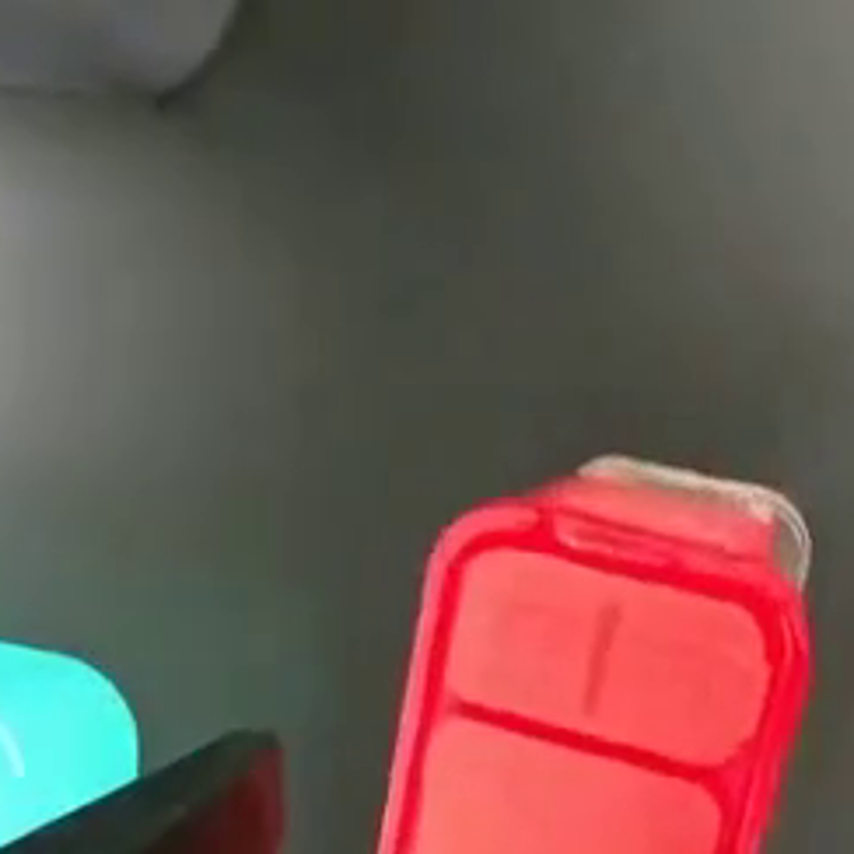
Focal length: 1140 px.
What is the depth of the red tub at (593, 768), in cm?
14.1
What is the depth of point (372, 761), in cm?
23.8
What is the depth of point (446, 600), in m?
0.138
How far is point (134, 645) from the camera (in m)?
0.245
